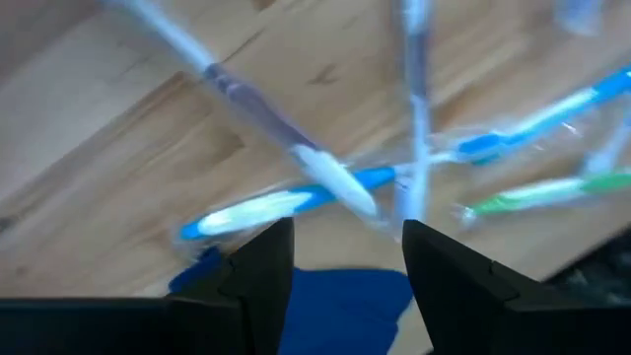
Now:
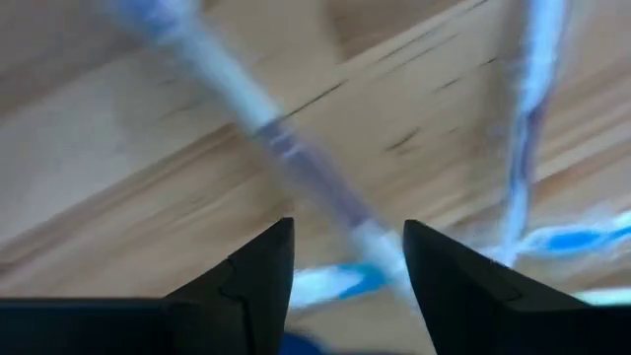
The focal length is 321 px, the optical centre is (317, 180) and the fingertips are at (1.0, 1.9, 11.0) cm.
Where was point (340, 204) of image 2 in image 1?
[283, 136]
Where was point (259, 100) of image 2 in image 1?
[199, 51]
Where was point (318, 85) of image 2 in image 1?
[242, 35]
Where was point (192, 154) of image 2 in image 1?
[153, 101]
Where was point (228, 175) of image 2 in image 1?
[186, 117]
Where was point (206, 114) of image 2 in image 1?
[160, 65]
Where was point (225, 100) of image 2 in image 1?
[172, 53]
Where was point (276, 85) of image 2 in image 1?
[209, 37]
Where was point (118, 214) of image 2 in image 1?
[101, 160]
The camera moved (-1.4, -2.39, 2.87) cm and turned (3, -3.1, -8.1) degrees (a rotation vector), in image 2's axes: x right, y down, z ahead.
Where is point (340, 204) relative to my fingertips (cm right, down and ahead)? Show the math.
In image 1: (283, 136)
Lens distortion: small
Corrected for the turn = (283, 136) rotated by (-3, 3.1, 8.1) degrees = (306, 150)
Disparity in y = 150 - 204 = -54 px
Pixels from centre = 150 - 180 = -30 px
Depth = (focal length * move down - pixels from centre * move ahead) / disparity = (321 * (-2.39) - (-30) * 2.87) / (-54) = (-767.19 - (-86.1)) / (-54) = -681.09 / (-54) = 12.6 cm
Right of the camera = (x - centre x) * depth / focal length = (340 - 317) * 12.6 / 321 = 0.9 cm
Down from the camera = (y - centre y) * depth / focal length = (204 - 180) * 12.6 / 321 = 0.9 cm
From the fingertips = (right, down, depth) - fingertips = (0.9, 0.9, 12.6) - (1.0, 1.9, 11.0) = (-0.1, -1.0, 1.6) cm
Is that point where the fingertips would close? no
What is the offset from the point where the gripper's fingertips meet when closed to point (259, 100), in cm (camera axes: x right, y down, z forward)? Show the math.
In image 1: (199, 51)
Lens distortion: small
Corrected for the turn = (199, 51) rotated by (-3, 3.1, 8.1) degrees = (238, 59)
Disparity in y = 59 - 100 = -41 px
Pixels from centre = 59 - 180 = -121 px
Depth = (focal length * move down - pixels from centre * move ahead) / disparity = (321 * (-2.39) - (-121) * 2.87) / (-41) = (-767.19 - (-347.27)) / (-41) = -419.92 / (-41) = 10.2 cm
Right of the camera = (x - centre x) * depth / focal length = (259 - 317) * 10.2 / 321 = -1.8 cm
Down from the camera = (y - centre y) * depth / focal length = (100 - 180) * 10.2 / 321 = -2.5 cm
From the fingertips = (right, down, depth) - fingertips = (-1.8, -2.5, 10.2) - (1.0, 1.9, 11.0) = (-2.8, -4.4, -0.8) cm
Is that point where the fingertips would close? no
